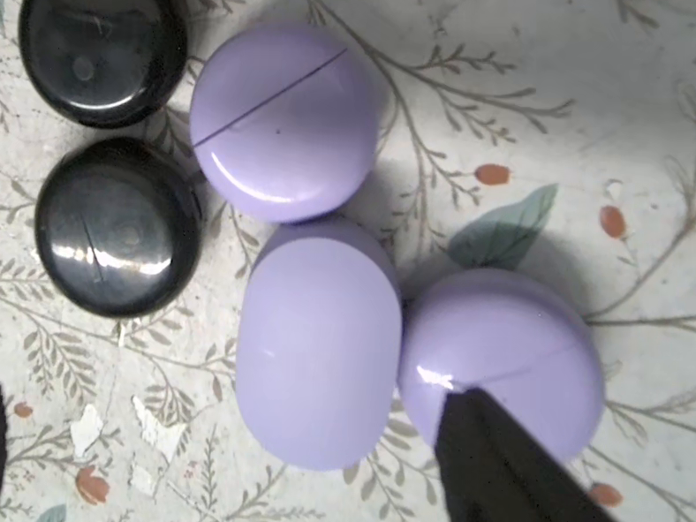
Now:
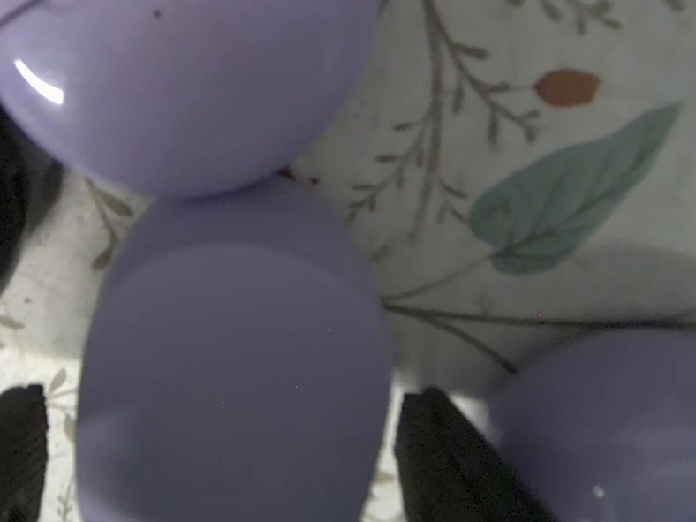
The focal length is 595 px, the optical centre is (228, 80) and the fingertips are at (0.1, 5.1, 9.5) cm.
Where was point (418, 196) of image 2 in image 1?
[417, 236]
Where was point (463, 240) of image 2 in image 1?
[445, 263]
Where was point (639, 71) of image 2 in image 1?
[530, 165]
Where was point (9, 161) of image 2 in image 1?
[196, 210]
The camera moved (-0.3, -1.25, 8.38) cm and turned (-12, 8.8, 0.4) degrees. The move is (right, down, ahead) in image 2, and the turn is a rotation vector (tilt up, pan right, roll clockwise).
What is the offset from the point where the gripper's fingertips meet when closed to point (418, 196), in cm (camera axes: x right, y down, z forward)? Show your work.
In image 1: (417, 236)
Lens distortion: small
Corrected for the turn = (417, 236) rotated by (12, -8.8, -0.4) degrees = (316, 104)
Disparity in x = 316 - 418 = -102 px
Pixels from centre = 316 - 228 = 88 px
Depth = (focal length * move right - pixels from centre * move ahead) / disparity = (595 * (-0.3) - 88 * 8.38) / (-102) = (-178.5 - 737.44) / (-102) = -915.94 / (-102) = 9.0 cm
Right of the camera ~ 2.9 cm
Down from the camera ~ 1.6 cm
Offset = (right, down, depth) - fingertips = (2.9, 1.6, 9.0) - (0.1, 5.1, 9.5) = (2.8, -3.5, -0.5) cm
Between the fingers? no
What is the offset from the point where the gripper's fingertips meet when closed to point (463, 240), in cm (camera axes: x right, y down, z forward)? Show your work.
In image 1: (445, 263)
Lens distortion: small
Corrected for the turn = (445, 263) rotated by (12, -8.8, -0.4) degrees = (340, 127)
Disparity in x = 340 - 463 = -123 px
Pixels from centre = 340 - 228 = 112 px
Depth = (focal length * move right - pixels from centre * move ahead) / disparity = (595 * (-0.3) - 112 * 8.38) / (-123) = (-178.5 - 938.56) / (-123) = -1117.06 / (-123) = 9.1 cm
Right of the camera = (x - centre x) * depth / focal length = (463 - 228) * 9.1 / 595 = 3.6 cm
Down from the camera = (y - centre y) * depth / focal length = (240 - 80) * 9.1 / 595 = 2.4 cm
Offset = (right, down, depth) - fingertips = (3.6, 2.4, 9.1) - (0.1, 5.1, 9.5) = (3.5, -2.7, -0.4) cm
Between the fingers? no
